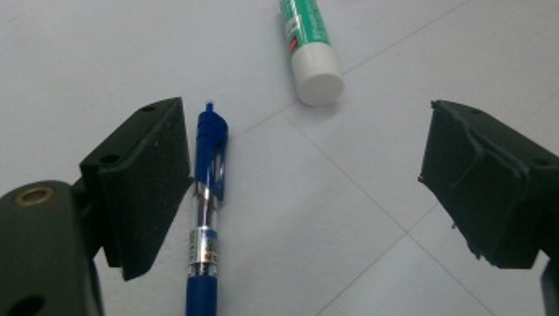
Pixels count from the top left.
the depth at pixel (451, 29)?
about 24.6 cm
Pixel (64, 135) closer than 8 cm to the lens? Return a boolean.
false
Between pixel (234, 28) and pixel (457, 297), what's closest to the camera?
pixel (457, 297)
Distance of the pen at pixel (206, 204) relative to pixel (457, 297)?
about 11.2 cm
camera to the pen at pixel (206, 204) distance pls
about 15.6 cm
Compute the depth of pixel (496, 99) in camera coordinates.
about 20.8 cm
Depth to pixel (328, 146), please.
about 18.6 cm
